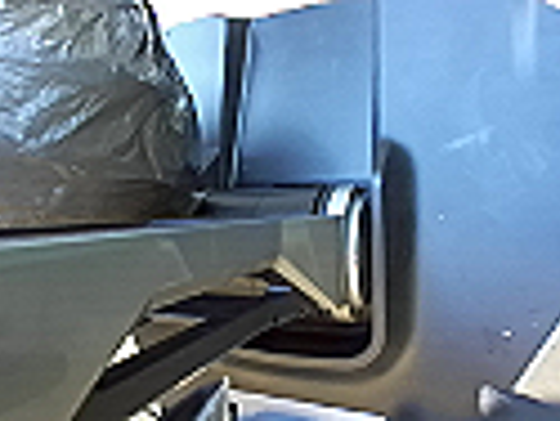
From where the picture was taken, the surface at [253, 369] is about 45.0 centimeters away.
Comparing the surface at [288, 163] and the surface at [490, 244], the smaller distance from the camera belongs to the surface at [490, 244].
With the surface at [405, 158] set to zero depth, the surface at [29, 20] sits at -13.8 centimeters.
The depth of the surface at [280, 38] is 52.2 centimeters.
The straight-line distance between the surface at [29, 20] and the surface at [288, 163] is 28.5 centimeters.
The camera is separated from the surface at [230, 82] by 51.8 centimeters.
